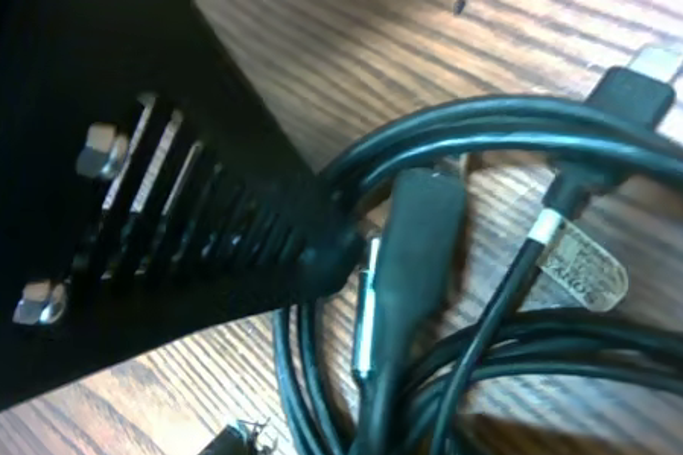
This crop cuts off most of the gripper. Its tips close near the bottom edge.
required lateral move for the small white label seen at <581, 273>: Right
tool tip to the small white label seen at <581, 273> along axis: 1.4 centimetres
